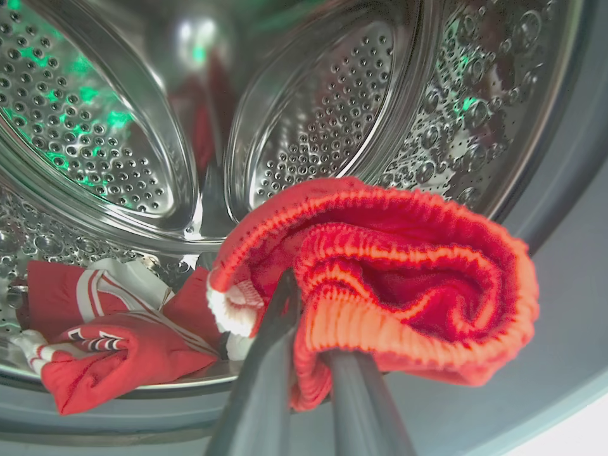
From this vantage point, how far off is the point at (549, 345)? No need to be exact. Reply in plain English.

Depth: 0.11 m.

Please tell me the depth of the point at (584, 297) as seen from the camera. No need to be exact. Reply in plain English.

0.10 m, roughly.

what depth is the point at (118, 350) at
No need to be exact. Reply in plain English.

The camera is 0.16 m from the point at (118, 350).

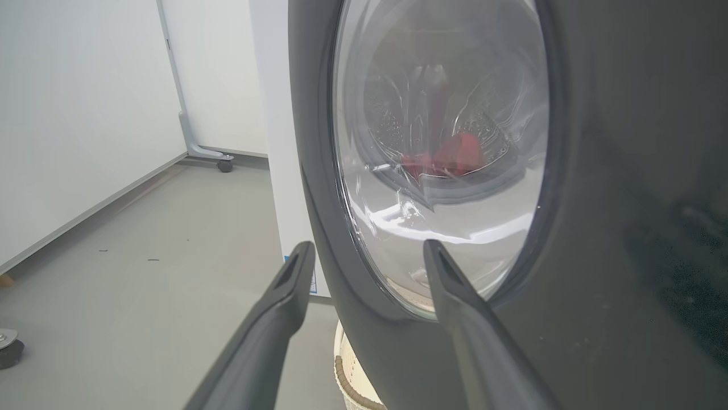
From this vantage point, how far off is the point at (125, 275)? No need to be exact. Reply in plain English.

Depth: 0.53 m.

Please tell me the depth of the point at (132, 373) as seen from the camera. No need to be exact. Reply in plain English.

0.41 m, roughly.

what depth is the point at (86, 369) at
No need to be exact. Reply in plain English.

The camera is 0.39 m from the point at (86, 369).

